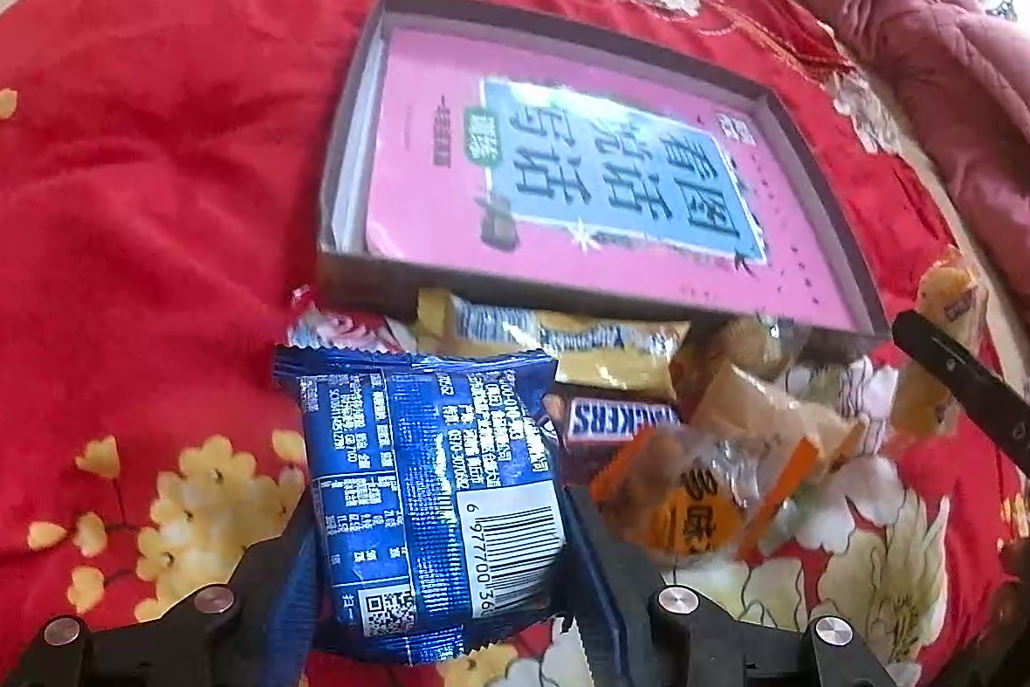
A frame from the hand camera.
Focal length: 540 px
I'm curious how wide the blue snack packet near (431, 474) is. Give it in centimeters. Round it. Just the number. 5
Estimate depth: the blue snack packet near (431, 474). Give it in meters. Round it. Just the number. 0.10
